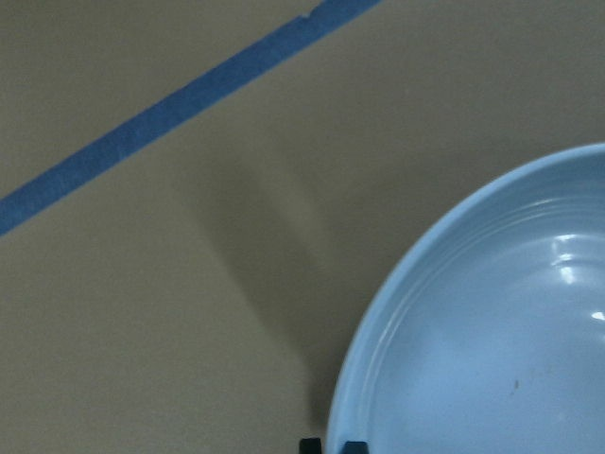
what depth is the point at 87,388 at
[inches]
6.1 in
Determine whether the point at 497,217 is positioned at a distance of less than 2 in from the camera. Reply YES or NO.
NO
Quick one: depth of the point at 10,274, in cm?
14.6 cm
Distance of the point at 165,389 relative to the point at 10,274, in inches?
2.6 in
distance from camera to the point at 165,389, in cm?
15.7 cm
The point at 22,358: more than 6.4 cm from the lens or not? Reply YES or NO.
YES
